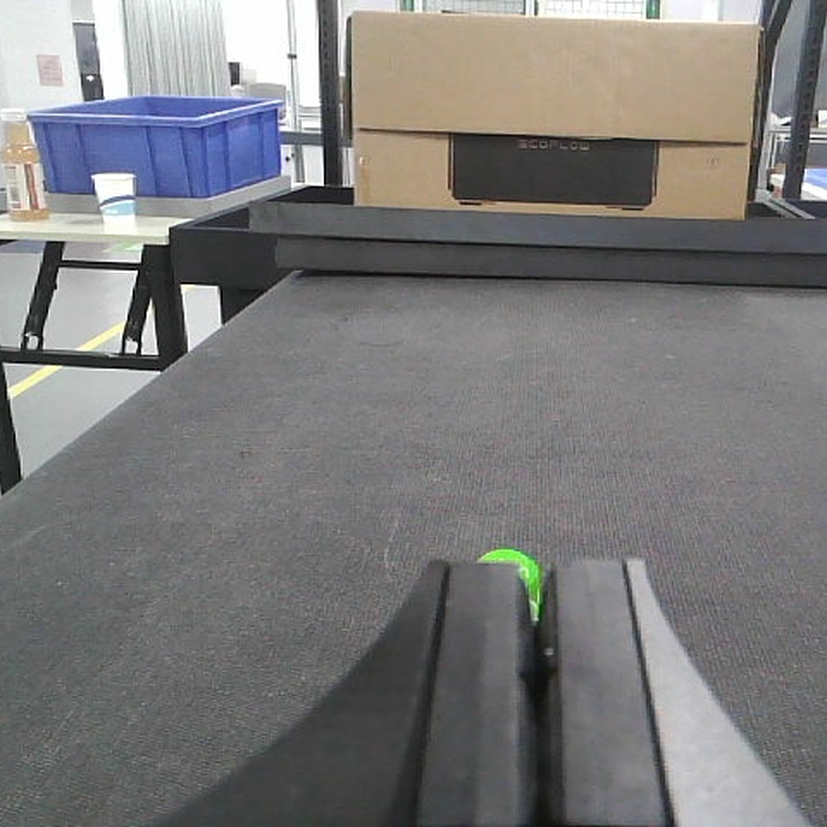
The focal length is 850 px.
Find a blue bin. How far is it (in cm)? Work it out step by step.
Position in the image: (157, 145)
Endpoints: (38, 148), (279, 148)
Span in the image = 279 - 38 = 241 px
Actual span: about 44.2 cm
Distance from the camera = focal length * actual span / span in the image = 850 * 44.2 / 241 = 155.9 cm
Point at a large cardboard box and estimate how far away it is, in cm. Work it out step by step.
Position in the image: (553, 118)
Endpoints: (348, 107), (749, 122)
Span in the image = sqrt((749 - 348)^2 + (122 - 107)^2) = 401 px
Actual span: about 44.9 cm
Distance from the camera = focal length * actual span / span in the image = 850 * 44.9 / 401 = 95.2 cm
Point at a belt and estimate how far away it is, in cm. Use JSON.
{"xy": [677, 448], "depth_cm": 55.2}
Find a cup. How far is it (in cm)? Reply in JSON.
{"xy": [112, 193], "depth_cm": 137.3}
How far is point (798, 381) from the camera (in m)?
0.682
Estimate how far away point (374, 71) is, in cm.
93.1
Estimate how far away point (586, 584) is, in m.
0.103
